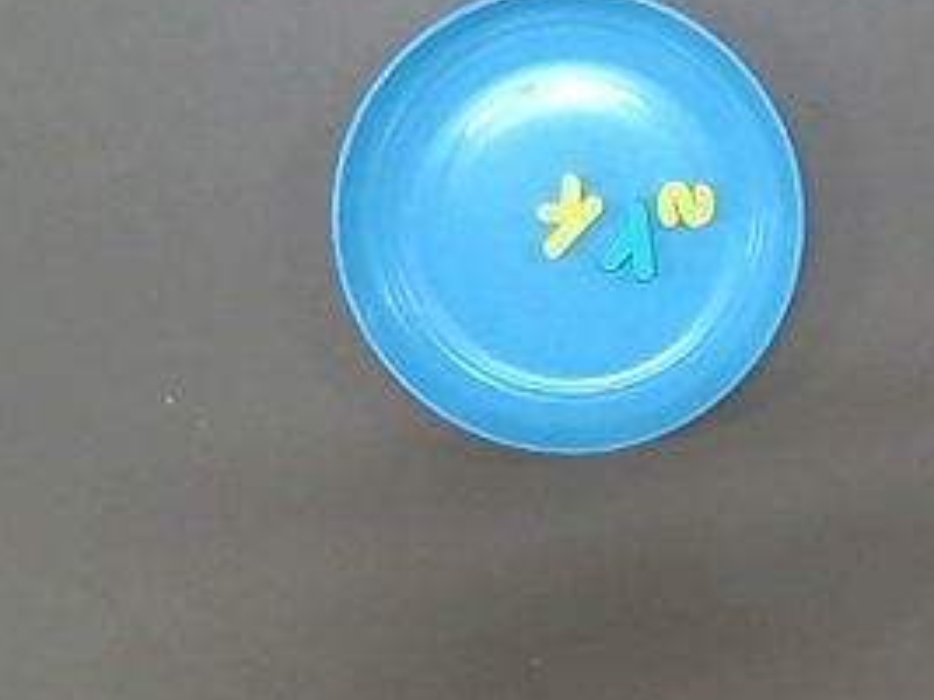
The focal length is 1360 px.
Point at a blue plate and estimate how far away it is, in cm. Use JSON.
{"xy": [571, 176], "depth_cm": 58.5}
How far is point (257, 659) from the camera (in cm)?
62.1
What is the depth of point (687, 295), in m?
0.59
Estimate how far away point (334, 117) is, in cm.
58.5
